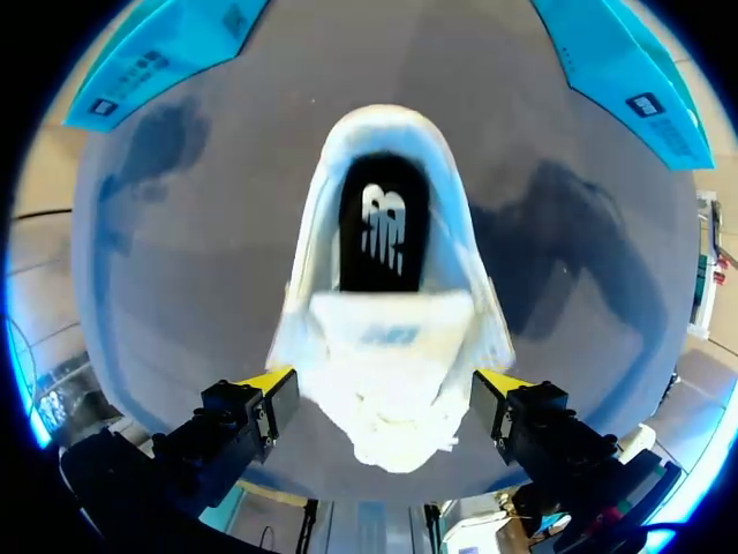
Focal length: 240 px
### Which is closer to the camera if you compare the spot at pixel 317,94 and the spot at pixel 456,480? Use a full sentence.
Comparing the spot at pixel 317,94 with the spot at pixel 456,480, the nearer to the camera is the spot at pixel 317,94.

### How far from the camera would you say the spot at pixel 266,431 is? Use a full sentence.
The depth at the spot at pixel 266,431 is 73 mm.

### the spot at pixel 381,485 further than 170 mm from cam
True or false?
true

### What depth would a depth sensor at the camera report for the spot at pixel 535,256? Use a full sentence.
The camera is separated from the spot at pixel 535,256 by 203 mm.

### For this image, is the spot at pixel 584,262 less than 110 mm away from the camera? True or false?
false

